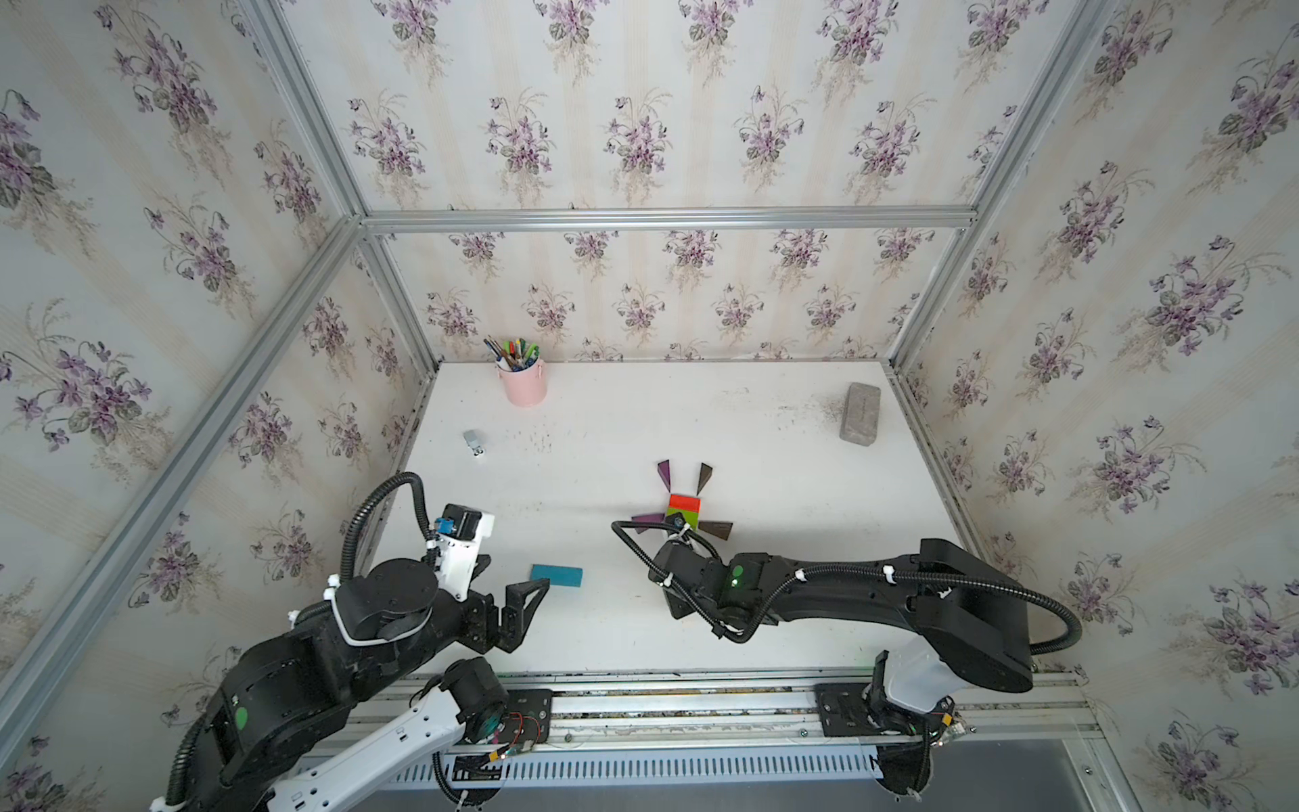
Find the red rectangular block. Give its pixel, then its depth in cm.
(677, 502), 96.1 cm
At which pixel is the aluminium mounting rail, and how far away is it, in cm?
(607, 710), 75.7 cm
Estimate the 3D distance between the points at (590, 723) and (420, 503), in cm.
49.0
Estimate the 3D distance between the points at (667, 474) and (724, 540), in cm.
17.1
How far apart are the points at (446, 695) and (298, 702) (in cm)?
29.4
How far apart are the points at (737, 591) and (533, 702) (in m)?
0.397
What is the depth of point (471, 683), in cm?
64.8
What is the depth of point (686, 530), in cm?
73.7
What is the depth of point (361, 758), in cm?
55.6
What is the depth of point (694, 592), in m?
0.631
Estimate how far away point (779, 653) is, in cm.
81.0
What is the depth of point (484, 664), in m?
0.691
